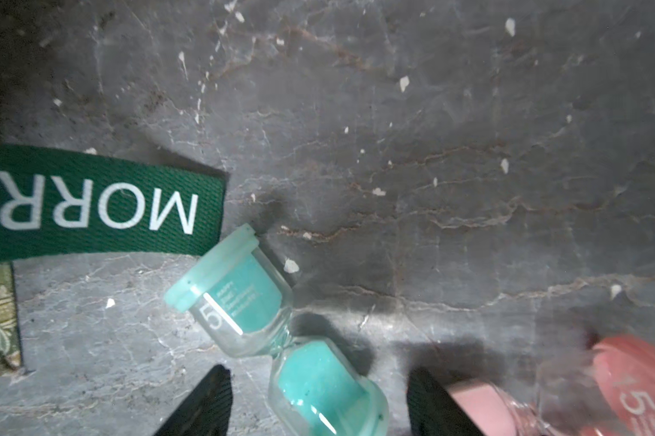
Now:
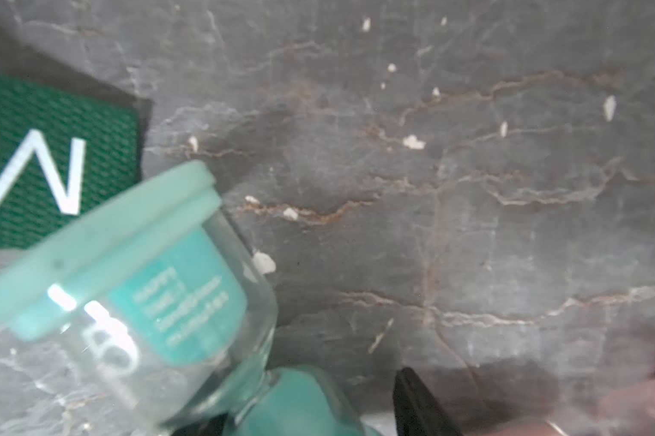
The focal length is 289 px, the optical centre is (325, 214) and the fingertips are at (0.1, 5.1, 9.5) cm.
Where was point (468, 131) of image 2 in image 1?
[412, 184]
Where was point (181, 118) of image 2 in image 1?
[247, 184]
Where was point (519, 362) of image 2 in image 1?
[470, 340]
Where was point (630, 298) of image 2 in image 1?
[549, 294]
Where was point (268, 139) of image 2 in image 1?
[293, 193]
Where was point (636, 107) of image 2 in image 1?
[523, 164]
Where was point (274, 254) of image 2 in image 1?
[297, 260]
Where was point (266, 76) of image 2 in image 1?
[292, 160]
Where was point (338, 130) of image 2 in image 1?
[333, 187]
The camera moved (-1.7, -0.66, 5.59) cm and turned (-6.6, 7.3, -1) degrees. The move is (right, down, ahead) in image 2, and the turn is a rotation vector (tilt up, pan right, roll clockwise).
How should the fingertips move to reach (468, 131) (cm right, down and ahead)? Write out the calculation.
Same point in image 1: (412, 184)
Lens distortion: small
With the camera's turn undone = (412, 184) rotated by (6.6, -7.3, 1) degrees = (375, 152)
Shift in x = 375 − 468 = -93 px
Pixels from centre = 375 − 325 = 50 px
Depth = (focal length × move right − pixels from centre × move ahead) / shift = (289 × (-1.7) − 50 × 5.59) / (-93) = (-491.3 − 279.5) / (-93) = -770.8 / (-93) = 8.3 cm
Right of the camera ≈ 4.1 cm
Down from the camera ≈ -2.2 cm
From the fingertips = (right, down, depth) − fingertips = (4.1, -2.2, 8.3) − (0.1, 5.1, 9.5) = (4.0, -7.3, -1.2) cm
Between the fingers? no
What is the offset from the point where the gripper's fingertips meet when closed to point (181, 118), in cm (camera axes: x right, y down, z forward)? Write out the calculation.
Same point in image 1: (247, 184)
Lens distortion: small, but non-square pixels can throw off triangulation
Depth ≈ 7.7 cm
Right of the camera = (x − centre x) × depth / focal length = (181 − 325) × 7.7 / 289 = -3.8 cm
Down from the camera = (y − centre y) × depth / focal length = (118 − 214) × 7.7 / 289 = -2.6 cm
From the fingertips = (right, down, depth) − fingertips = (-3.8, -2.6, 7.7) − (0.1, 5.1, 9.5) = (-3.9, -7.7, -1.8) cm
Between the fingers? no
